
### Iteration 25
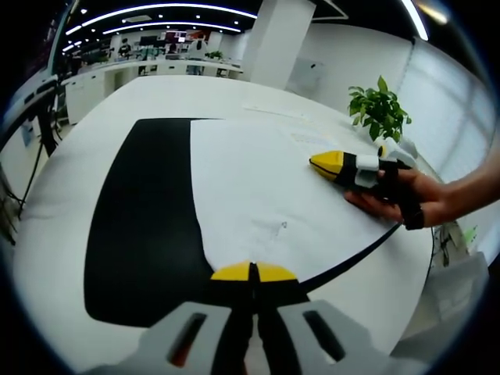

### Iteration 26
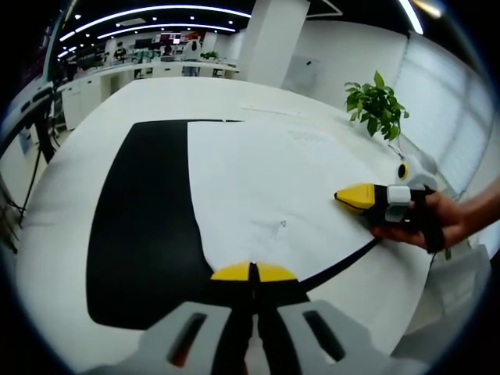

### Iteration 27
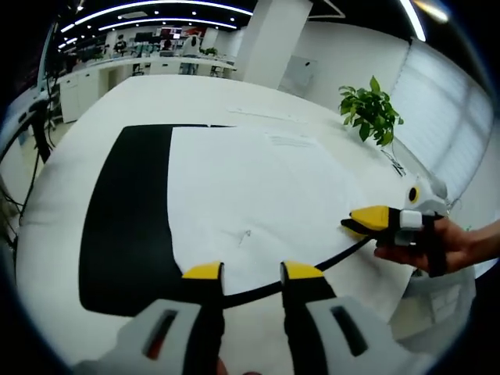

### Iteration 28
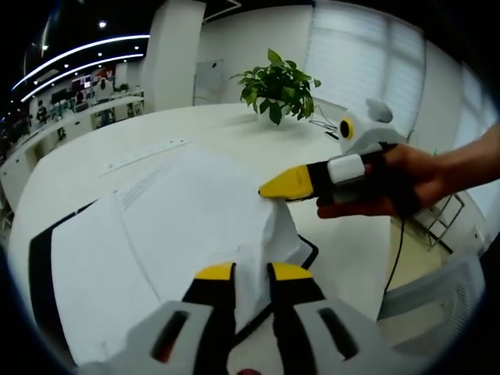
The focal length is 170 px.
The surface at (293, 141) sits 0.59 m from the camera.
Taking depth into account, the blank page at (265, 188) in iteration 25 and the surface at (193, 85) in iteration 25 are 0.57 m apart.
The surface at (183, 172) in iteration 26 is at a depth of 0.18 m.
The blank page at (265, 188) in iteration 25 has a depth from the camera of 0.19 m.
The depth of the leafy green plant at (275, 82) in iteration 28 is 0.61 m.
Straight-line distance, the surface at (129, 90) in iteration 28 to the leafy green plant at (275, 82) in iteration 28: 5.32 m.
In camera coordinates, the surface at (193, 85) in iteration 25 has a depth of 0.52 m.
